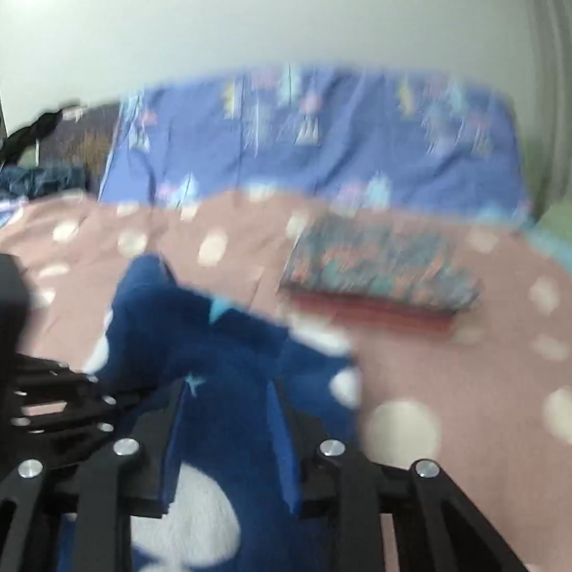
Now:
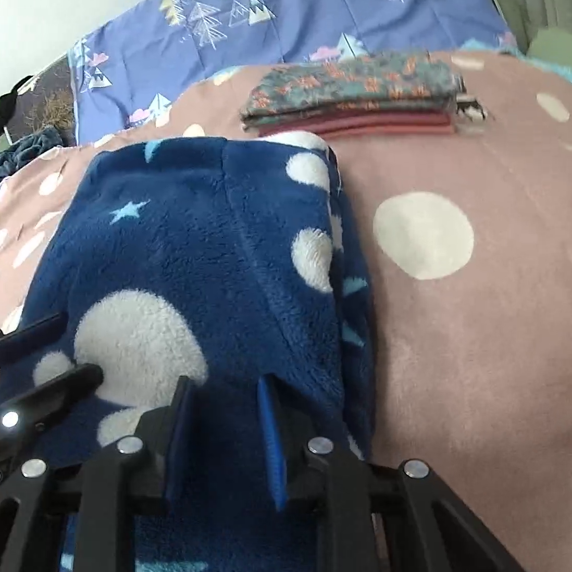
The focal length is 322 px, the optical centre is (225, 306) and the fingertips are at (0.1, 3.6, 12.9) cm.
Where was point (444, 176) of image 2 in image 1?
[433, 384]
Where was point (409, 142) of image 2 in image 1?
[412, 344]
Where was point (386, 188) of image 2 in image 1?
[385, 391]
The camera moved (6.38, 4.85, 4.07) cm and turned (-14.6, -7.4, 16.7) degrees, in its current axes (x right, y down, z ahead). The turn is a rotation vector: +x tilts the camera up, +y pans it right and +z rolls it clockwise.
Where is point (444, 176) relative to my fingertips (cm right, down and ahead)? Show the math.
Match in image 1: (433, 384)
Lens distortion: too large to triangulate
Depth: about 17.9 cm
Right of the camera: about 15.9 cm
Down from the camera: about -9.4 cm
Offset = (right, down, depth) - fingertips = (15.9, -9.4, 17.9) - (0.1, 3.6, 12.9) = (15.8, -13.0, 5.0) cm
Would closing now pinch that exact spot? no
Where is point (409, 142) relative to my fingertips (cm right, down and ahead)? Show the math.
Match in image 1: (412, 344)
Lens distortion: too large to triangulate
Depth: about 21.9 cm
Right of the camera: about 16.0 cm
Down from the camera: about -14.2 cm
Offset = (right, down, depth) - fingertips = (16.0, -14.2, 21.9) - (0.1, 3.6, 12.9) = (15.9, -17.8, 9.0) cm
Would closing now pinch that exact spot? no
